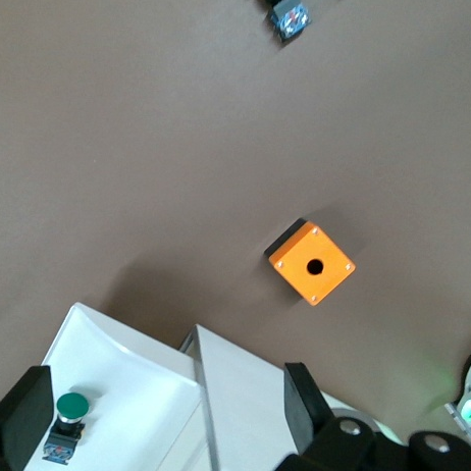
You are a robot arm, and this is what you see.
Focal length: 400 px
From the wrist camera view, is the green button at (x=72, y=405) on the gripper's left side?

Yes.

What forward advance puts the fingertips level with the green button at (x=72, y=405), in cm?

Around 29.0 cm.

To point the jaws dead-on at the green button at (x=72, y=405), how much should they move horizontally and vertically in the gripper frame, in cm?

13.2 cm to the left, then 18.8 cm down.

